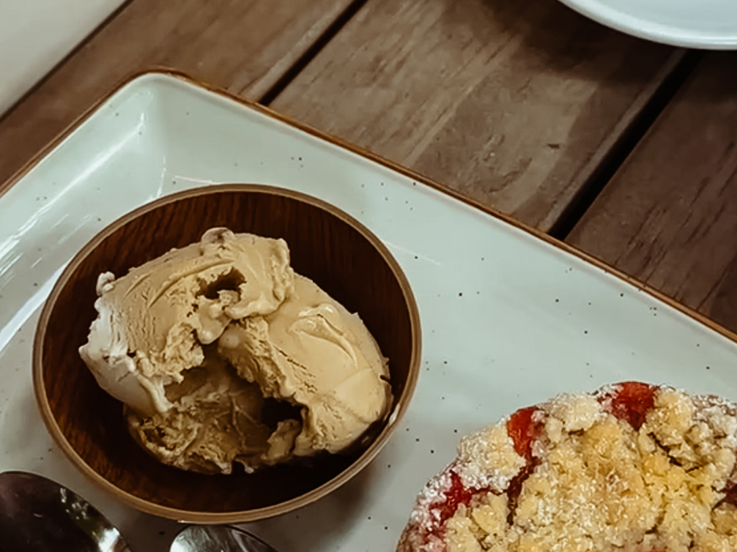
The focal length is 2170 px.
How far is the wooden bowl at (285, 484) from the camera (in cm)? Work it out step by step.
Endpoints: (31, 360), (420, 360)
Physical size ≈ 10.1 cm
Size in pixels = 420 − 31 = 389 px
Distance from the camera = focal length × physical size / size in pixels = 2170 × 10.1 / 389 = 56.3 cm
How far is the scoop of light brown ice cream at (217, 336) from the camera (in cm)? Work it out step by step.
Endpoints: (81, 357), (386, 359)
Physical size ≈ 7.7 cm
Size in pixels = √((386 − 81)² + (359 − 357)²) = 305 px
Distance from the camera = focal length × physical size / size in pixels = 2170 × 7.7 / 305 = 54.8 cm
